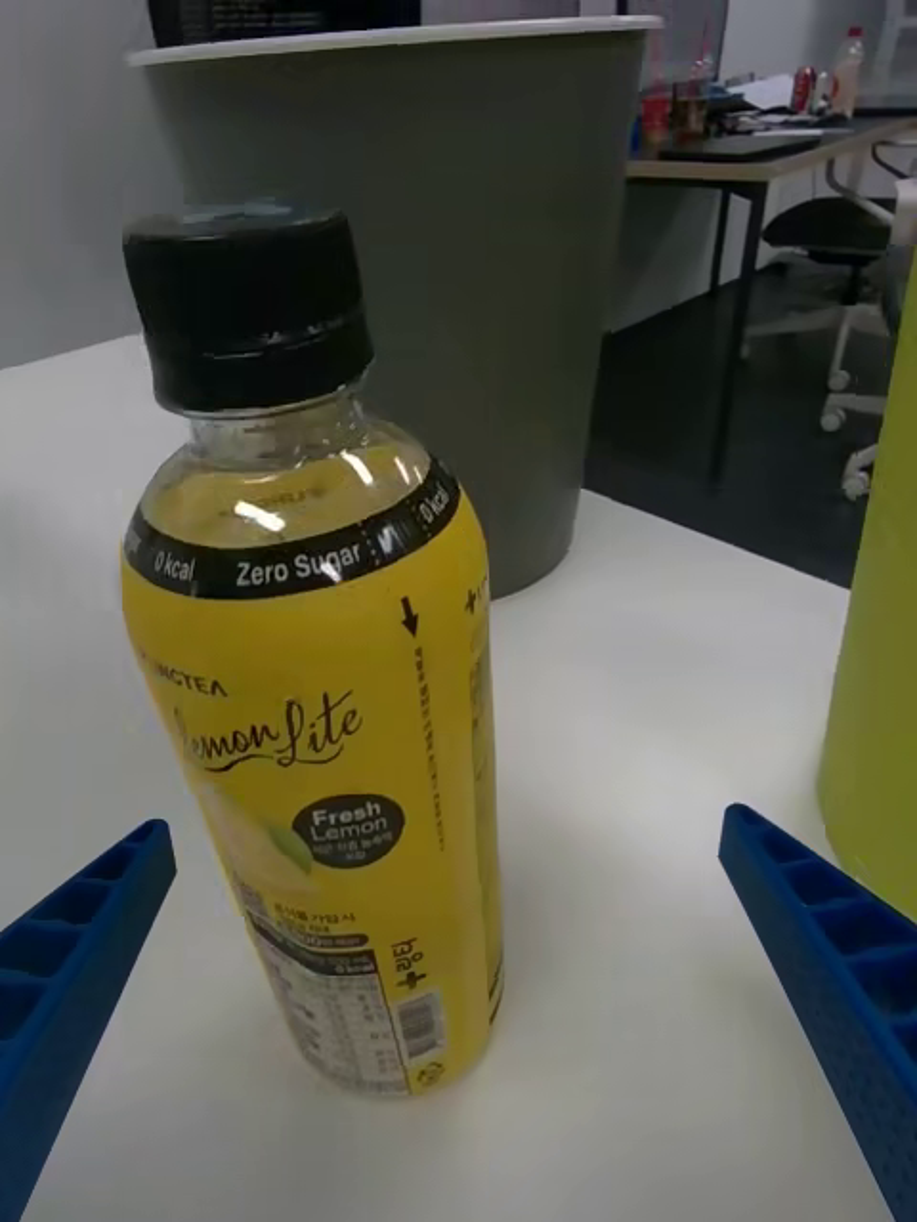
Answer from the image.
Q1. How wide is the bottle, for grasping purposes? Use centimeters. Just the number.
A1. 6.0

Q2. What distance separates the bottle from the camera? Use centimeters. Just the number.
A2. 12.1

